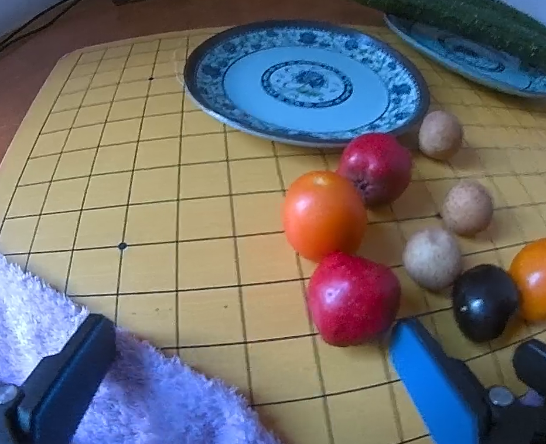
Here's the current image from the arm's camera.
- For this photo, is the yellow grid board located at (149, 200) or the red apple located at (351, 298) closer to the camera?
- The red apple.
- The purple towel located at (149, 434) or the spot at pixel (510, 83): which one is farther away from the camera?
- The spot at pixel (510, 83).
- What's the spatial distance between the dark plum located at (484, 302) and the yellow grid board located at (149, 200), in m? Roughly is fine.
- 0.14 m.
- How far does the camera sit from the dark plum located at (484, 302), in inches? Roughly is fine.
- 4 in.
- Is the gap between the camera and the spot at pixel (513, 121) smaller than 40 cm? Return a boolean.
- True
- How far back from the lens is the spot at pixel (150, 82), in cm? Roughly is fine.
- 22 cm.
